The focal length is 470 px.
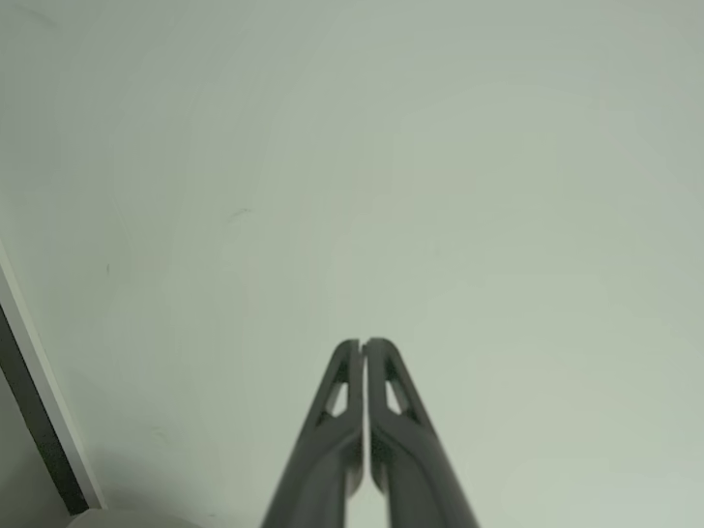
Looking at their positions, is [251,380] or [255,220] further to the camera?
[251,380]

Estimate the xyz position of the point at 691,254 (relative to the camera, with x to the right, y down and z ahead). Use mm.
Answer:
(423, -12, 581)

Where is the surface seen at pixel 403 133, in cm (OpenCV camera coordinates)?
(5.7, -14.1, 53.3)

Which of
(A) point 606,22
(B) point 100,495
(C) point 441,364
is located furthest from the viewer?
(B) point 100,495

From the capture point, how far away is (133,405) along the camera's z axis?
2.290ft

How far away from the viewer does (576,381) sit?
664 mm

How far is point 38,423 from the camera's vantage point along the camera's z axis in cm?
71.2

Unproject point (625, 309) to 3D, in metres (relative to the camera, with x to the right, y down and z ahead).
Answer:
(0.361, 0.061, 0.615)

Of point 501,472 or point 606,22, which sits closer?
point 606,22

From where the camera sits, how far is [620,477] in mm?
737

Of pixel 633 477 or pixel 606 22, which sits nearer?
pixel 606 22

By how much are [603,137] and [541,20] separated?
142 mm

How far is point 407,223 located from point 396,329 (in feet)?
0.48

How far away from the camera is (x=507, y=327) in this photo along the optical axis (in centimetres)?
63.1

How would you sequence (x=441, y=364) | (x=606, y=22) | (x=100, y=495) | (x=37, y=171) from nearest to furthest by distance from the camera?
(x=606, y=22)
(x=37, y=171)
(x=441, y=364)
(x=100, y=495)

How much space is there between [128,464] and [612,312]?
78.2 centimetres

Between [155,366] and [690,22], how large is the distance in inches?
29.77

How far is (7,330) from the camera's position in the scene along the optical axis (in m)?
0.64

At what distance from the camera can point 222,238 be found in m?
0.59

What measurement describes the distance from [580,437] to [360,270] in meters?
0.45

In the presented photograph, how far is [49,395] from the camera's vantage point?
679 mm

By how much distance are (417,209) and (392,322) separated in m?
0.16

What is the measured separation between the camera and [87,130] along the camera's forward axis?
53.6 centimetres
